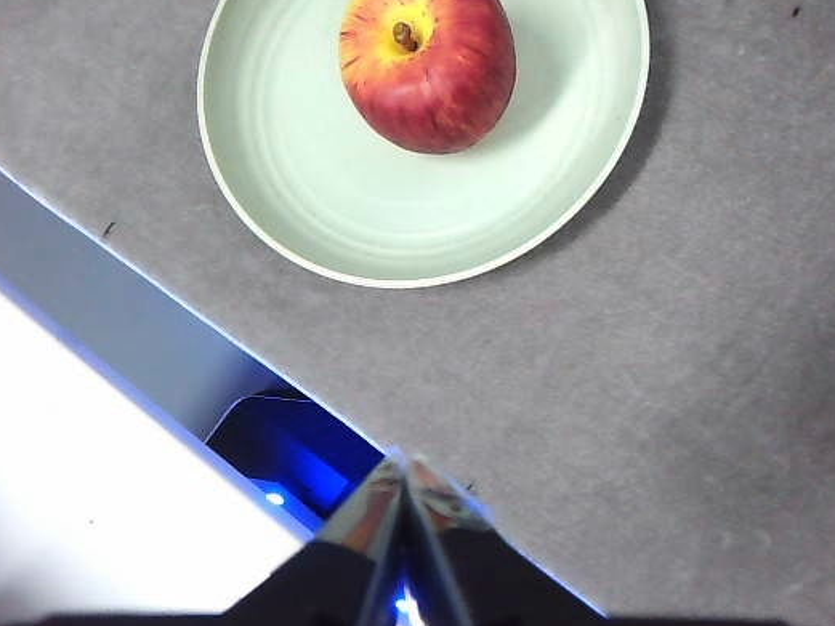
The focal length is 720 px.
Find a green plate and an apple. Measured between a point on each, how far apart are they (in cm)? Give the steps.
Green plate: at (366, 210), depth ≈ 33.2 cm
Apple: at (427, 40), depth ≈ 26.7 cm
Difference across the image ≈ 5.8 cm
Depth difference = 33.2 − 26.7 = 6.5 cm
Distance = √(difference across the image² + depth difference²) = √(5.8² + 6.5²) = 8.7 cm
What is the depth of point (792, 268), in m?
0.294
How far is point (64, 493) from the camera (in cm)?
34.4
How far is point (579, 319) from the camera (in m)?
0.310
